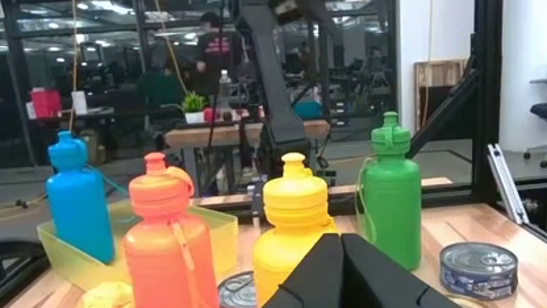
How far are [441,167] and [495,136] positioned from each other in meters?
3.322

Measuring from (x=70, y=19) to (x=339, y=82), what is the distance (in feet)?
8.776

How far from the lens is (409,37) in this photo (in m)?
4.139

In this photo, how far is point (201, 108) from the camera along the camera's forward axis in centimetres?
225.4

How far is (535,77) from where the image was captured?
3.534m

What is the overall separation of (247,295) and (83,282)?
9.58 inches

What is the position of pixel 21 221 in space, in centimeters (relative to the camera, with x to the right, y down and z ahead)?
(-208.2, 56.7, 365.4)

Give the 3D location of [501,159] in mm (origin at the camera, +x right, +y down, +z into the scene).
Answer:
(394, 10, 704)

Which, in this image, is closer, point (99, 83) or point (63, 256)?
point (63, 256)

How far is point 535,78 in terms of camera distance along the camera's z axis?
11.605 ft

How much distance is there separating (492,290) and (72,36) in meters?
4.553

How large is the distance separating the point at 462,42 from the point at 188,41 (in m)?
2.688

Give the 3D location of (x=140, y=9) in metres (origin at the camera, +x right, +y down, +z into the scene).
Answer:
(-1.255, -1.360, 4.218)

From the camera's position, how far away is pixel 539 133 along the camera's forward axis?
3.595m

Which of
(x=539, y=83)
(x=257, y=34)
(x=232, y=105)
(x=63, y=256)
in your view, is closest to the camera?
(x=63, y=256)

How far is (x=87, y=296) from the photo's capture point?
16.44 inches

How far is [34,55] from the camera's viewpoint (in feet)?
14.140

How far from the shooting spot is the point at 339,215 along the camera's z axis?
2.499ft

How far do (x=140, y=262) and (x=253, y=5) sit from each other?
53.8 cm

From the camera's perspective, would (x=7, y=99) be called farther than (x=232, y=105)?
Yes

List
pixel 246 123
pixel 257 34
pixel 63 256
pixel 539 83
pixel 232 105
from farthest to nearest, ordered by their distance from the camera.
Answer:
pixel 539 83 > pixel 232 105 > pixel 246 123 > pixel 257 34 > pixel 63 256

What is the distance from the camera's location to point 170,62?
4296mm

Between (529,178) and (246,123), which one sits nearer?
(529,178)
